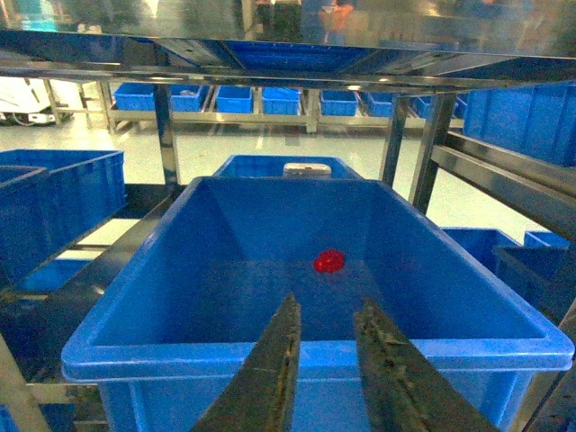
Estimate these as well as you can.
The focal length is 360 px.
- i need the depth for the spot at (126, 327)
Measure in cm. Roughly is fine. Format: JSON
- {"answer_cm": 29}
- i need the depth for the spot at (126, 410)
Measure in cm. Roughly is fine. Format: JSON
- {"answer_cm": 24}
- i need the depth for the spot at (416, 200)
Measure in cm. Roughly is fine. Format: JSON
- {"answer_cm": 110}
